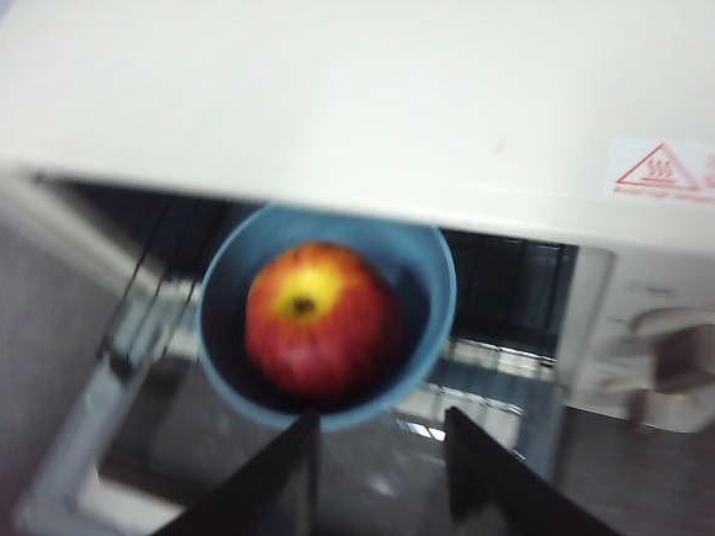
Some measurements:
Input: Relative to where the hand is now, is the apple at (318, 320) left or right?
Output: left
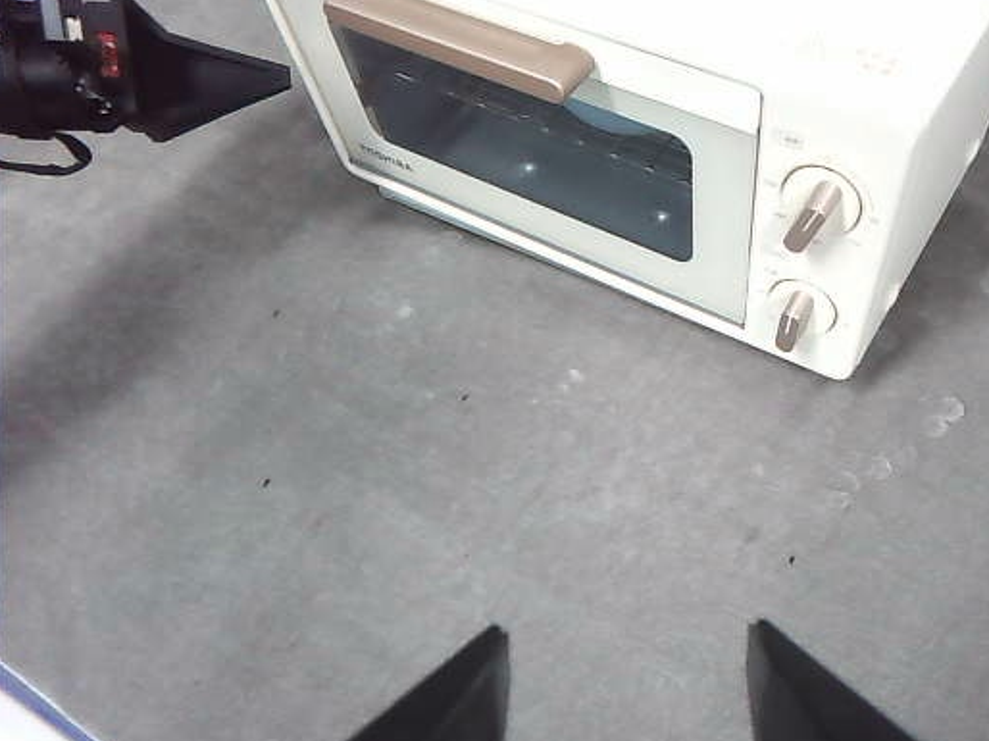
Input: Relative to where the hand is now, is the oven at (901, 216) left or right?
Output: right
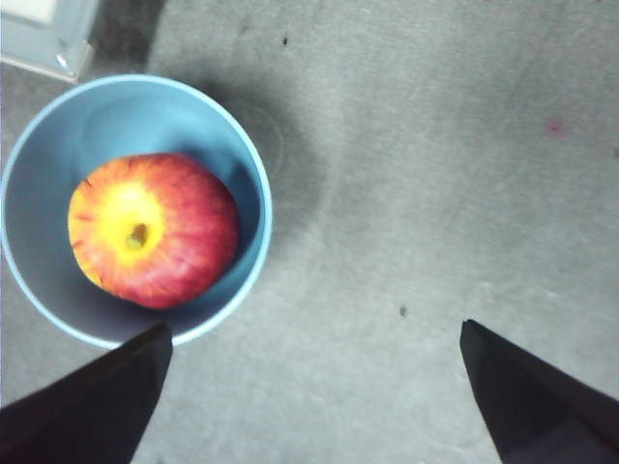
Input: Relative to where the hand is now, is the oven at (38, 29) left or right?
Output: left
